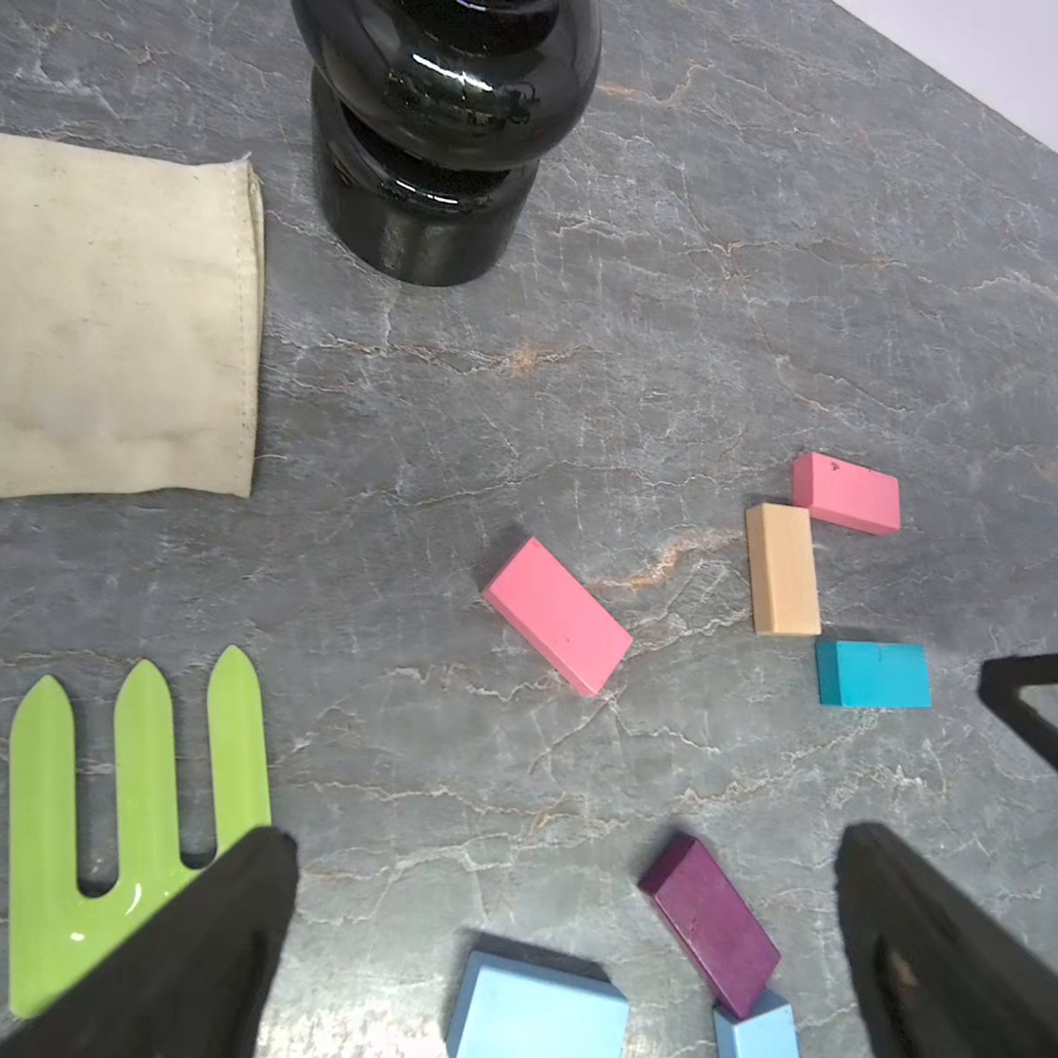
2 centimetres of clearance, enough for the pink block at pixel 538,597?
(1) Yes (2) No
(2) No
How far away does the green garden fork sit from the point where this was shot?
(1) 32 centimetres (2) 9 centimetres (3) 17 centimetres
(3) 17 centimetres
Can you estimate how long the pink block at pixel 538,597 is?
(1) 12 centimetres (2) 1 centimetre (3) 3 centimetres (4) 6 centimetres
(4) 6 centimetres
